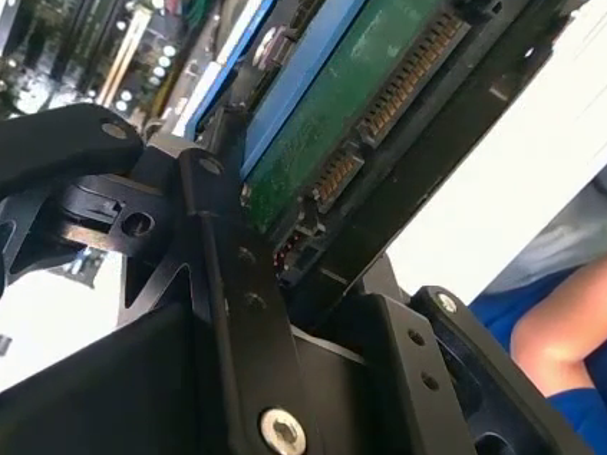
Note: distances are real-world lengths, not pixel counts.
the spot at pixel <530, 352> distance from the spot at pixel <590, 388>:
80 millimeters
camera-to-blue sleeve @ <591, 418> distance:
758 millimeters
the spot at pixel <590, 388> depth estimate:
781 millimeters
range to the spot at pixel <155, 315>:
80 millimeters
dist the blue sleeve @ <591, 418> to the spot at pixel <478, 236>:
354 millimeters
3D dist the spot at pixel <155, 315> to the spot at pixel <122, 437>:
21 millimeters
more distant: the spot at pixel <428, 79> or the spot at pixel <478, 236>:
The spot at pixel <478, 236>
